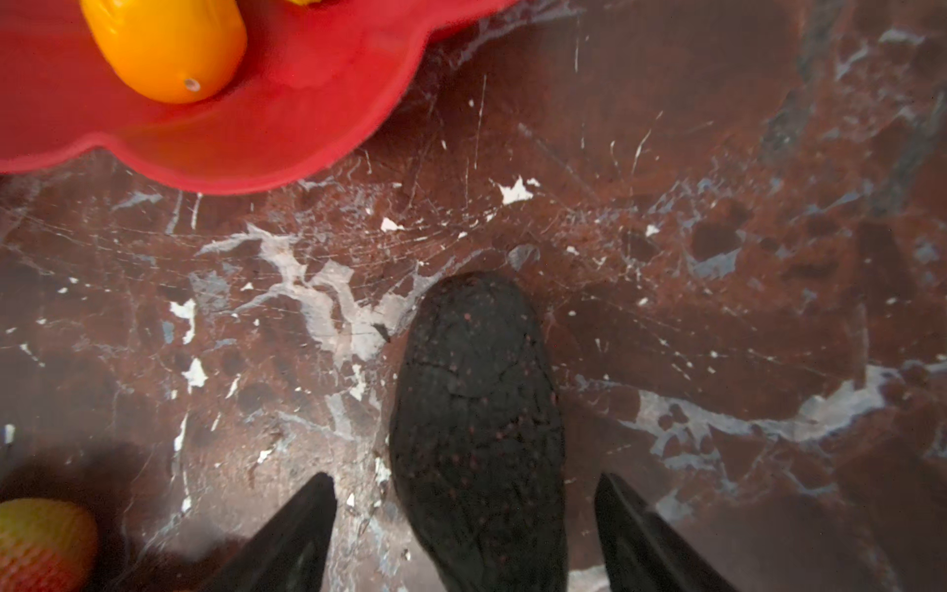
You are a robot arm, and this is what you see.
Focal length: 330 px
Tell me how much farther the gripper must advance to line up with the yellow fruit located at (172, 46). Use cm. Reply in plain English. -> Moving straight along its axis, the tool tip reaches the level of the yellow fruit located at (172, 46) after 7.0 centimetres.
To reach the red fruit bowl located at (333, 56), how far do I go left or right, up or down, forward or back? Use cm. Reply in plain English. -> Along the gripper's own axes, the red fruit bowl located at (333, 56) is offset from the fingertips by 4.9 centimetres left, 10.8 centimetres up and 9.8 centimetres forward.
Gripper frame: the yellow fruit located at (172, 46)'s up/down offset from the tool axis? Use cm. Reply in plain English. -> The TCP, moving up or down in the tool frame to center on the yellow fruit located at (172, 46), needs to go 10.7 centimetres up.
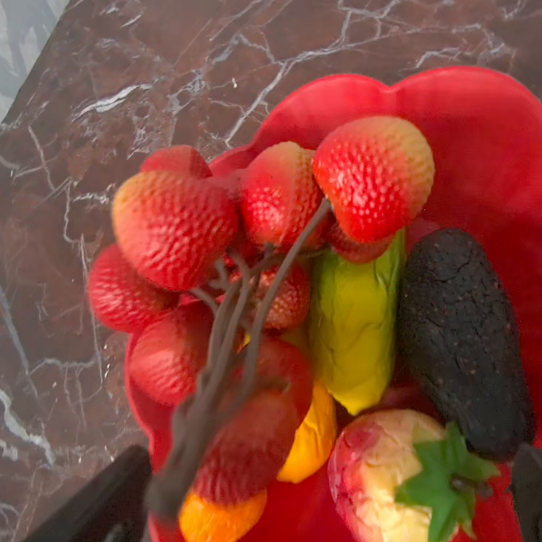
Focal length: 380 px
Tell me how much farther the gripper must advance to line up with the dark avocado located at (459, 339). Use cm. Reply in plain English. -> Moving straight along its axis, the tool tip reaches the level of the dark avocado located at (459, 339) after 5.7 centimetres.
